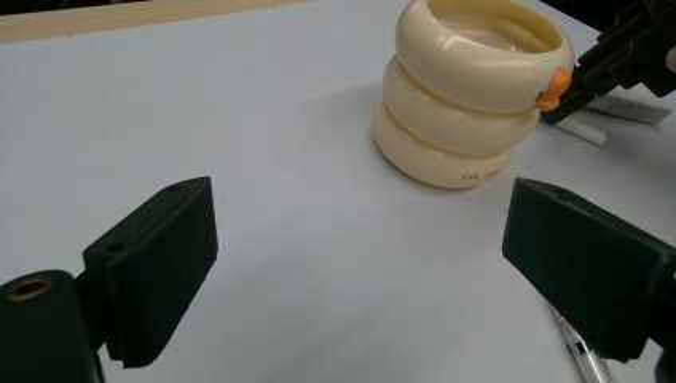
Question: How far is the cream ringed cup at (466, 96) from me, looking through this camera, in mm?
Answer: 180 millimetres.

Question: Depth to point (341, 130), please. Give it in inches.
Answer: 10.4 inches.

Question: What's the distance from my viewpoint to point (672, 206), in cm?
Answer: 26.1 centimetres.

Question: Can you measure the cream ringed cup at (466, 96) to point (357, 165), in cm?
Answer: 8.7 centimetres.

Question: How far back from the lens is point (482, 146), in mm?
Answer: 199 millimetres.

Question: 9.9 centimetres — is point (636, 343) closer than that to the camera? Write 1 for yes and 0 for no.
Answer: 1

